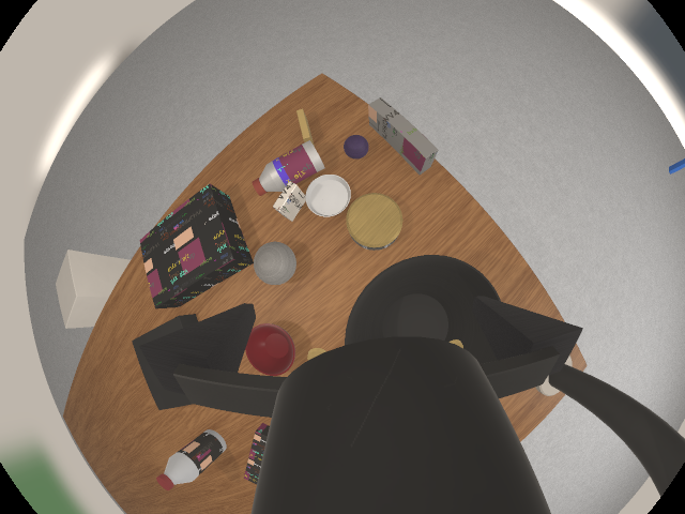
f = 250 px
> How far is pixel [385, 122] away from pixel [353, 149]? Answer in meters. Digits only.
0.070
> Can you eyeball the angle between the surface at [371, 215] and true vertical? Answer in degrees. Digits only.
90
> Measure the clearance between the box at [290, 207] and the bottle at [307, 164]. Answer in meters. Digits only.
0.012
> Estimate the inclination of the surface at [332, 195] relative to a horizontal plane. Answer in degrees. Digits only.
0
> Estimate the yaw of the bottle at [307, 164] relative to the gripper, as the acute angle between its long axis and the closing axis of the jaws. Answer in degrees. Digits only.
26
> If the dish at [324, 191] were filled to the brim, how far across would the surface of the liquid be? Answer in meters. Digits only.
0.073
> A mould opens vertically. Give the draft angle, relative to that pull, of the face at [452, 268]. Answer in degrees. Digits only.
17
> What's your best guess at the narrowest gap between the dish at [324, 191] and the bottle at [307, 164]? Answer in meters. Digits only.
0.008
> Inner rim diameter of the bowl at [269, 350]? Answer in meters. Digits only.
0.080
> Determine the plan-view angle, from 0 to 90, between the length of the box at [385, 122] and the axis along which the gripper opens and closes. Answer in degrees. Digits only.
54
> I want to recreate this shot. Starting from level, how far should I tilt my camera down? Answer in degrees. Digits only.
80
